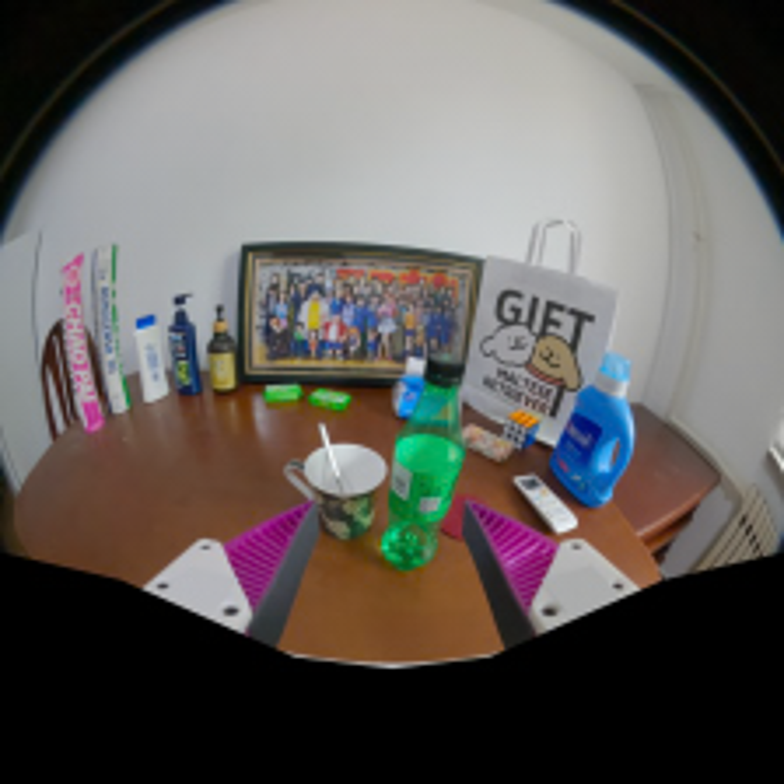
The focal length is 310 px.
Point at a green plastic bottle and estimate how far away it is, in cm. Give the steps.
Position in the image: (428, 449)
Edges: (393, 458), (459, 469)
Apparent size = sqrt((459 - 393)**2 + (469 - 458)**2) = 67 px
Real size ~ 5.7 cm
Depth = focal length * real size / apparent size = 310 * 5.7 / 67 = 26.4 cm
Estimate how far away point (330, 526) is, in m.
0.340
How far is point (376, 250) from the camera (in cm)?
67.8
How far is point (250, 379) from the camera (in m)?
0.716
